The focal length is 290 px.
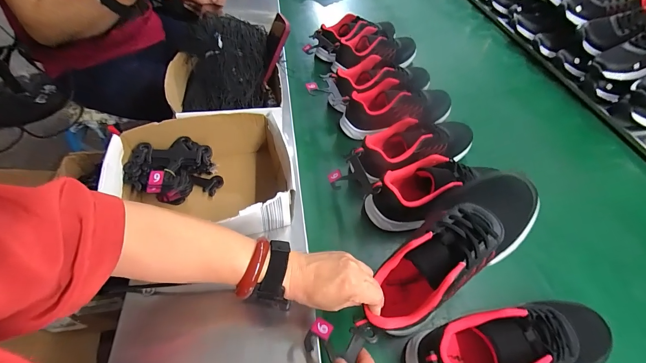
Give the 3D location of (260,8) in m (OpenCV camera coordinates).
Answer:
(-0.241, -0.673, 1.145)

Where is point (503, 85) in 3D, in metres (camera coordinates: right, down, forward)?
(0.528, -0.280, 0.850)

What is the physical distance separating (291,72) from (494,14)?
0.841 meters

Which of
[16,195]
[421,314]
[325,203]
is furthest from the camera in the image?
[325,203]

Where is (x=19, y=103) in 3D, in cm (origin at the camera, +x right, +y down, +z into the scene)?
(-163.4, -42.2, 159.7)

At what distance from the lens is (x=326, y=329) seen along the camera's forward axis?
0.346 metres

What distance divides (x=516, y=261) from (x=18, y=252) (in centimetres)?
56.3

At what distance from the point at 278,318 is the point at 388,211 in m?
0.231

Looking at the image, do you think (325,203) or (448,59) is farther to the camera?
(448,59)

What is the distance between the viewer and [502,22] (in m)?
1.035

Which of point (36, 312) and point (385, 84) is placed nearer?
point (36, 312)

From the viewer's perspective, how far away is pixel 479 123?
802 mm

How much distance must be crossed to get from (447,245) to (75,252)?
369 millimetres

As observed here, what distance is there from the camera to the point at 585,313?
0.384 metres

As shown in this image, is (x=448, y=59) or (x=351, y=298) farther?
(x=448, y=59)

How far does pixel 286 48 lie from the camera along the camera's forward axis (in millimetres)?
790

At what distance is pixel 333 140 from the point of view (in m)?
0.649

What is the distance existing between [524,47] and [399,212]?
868 mm

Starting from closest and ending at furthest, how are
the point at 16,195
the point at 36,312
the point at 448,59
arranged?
1. the point at 16,195
2. the point at 36,312
3. the point at 448,59

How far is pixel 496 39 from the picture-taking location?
3.330ft

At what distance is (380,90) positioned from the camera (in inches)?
25.22

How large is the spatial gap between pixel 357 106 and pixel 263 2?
2.655ft

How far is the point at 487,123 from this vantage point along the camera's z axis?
799mm
